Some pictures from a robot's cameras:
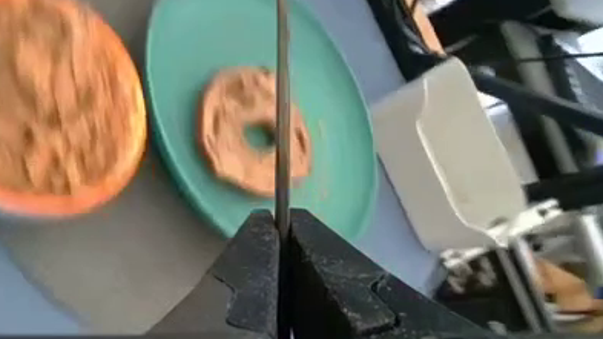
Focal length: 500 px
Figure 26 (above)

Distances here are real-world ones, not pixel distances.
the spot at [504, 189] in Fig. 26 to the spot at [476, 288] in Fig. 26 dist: 6.4 inches
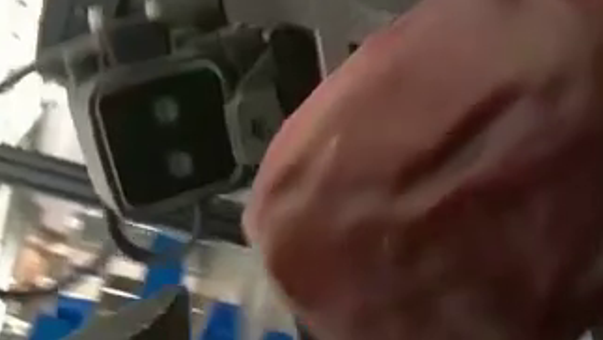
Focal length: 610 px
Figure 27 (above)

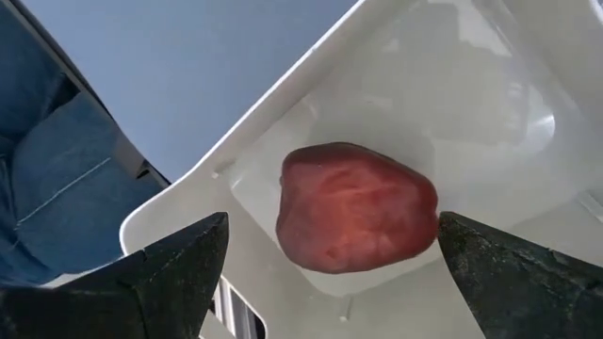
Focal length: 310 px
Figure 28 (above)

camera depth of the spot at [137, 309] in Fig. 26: 11.6 inches
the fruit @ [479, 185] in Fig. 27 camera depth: 3.4 inches
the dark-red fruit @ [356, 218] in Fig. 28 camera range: 4.8 inches
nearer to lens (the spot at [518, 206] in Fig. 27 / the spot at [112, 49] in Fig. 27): the spot at [518, 206] in Fig. 27
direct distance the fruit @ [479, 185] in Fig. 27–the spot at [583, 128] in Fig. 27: 0.7 inches
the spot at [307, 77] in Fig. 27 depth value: 7.8 inches
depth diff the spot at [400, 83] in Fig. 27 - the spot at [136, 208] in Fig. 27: -4.3 inches
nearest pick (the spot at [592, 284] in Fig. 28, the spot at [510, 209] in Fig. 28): the spot at [592, 284] in Fig. 28
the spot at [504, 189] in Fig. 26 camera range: 25.0 inches
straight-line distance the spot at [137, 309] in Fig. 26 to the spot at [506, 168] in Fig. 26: 19.1 inches
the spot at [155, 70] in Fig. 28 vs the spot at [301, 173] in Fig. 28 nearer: the spot at [301, 173] in Fig. 28
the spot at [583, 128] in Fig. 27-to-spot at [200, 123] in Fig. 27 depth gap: 4.8 inches
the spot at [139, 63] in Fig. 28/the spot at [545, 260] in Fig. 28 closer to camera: the spot at [545, 260] in Fig. 28
